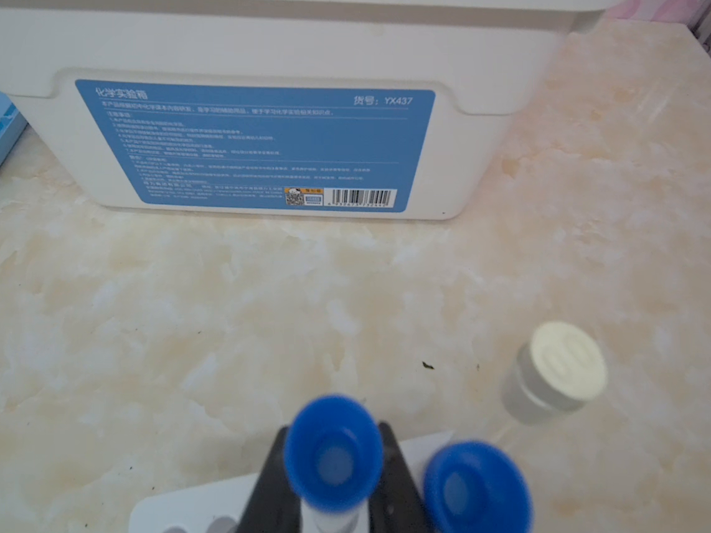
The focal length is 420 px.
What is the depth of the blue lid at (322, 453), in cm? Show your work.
Real size ≈ 1.6 cm
Opposite edges: (284, 453), (382, 453)
Size in pixels = 382 − 284 = 98 px
Depth = focal length × real size ÷ size in pixels = 420 × 1.6 ÷ 98 = 6.9 cm
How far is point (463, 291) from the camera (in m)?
0.274
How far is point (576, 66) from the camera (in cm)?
42.4
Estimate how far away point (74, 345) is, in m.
0.246
